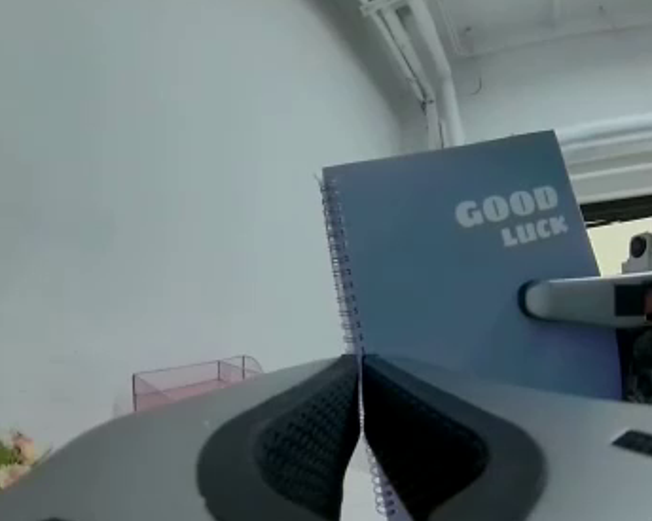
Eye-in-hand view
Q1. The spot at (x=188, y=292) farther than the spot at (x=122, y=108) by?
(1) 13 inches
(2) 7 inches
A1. 2

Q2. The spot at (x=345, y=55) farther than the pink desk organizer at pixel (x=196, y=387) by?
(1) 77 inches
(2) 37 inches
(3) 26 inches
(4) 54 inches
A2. 3

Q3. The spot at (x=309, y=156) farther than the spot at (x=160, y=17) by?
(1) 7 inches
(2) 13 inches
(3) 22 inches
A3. 3

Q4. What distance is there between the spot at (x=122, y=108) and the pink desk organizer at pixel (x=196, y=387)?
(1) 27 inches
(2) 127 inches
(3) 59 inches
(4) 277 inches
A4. 1

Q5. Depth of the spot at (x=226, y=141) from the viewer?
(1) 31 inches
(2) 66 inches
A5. 1

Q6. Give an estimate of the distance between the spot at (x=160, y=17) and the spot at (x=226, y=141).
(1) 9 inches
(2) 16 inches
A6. 2

